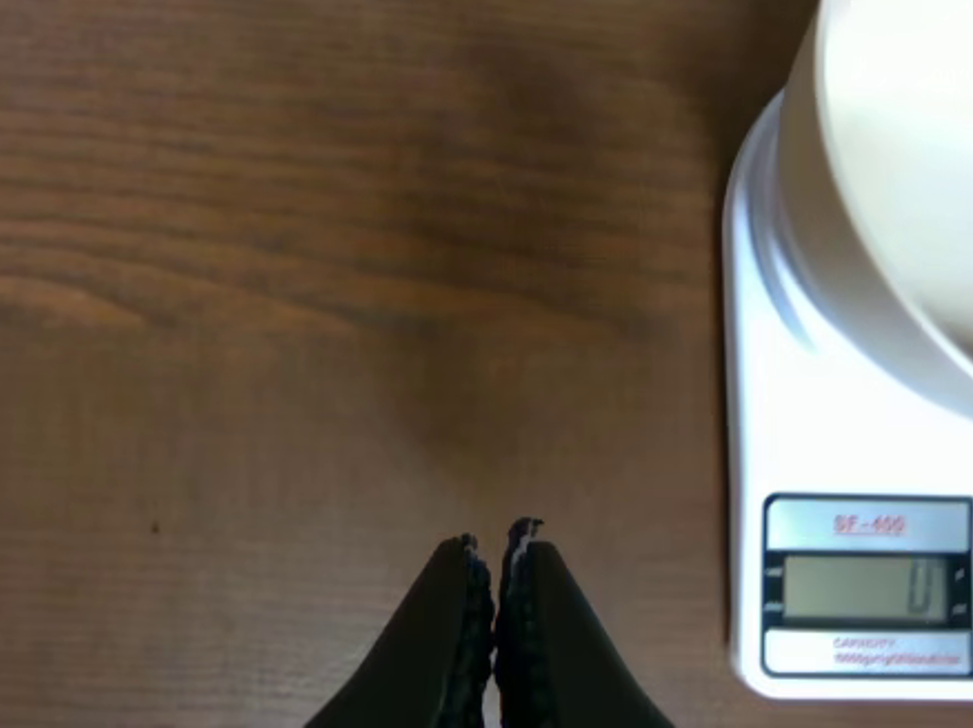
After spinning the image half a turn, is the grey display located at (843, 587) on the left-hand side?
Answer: Yes
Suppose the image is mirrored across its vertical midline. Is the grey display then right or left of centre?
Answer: Left
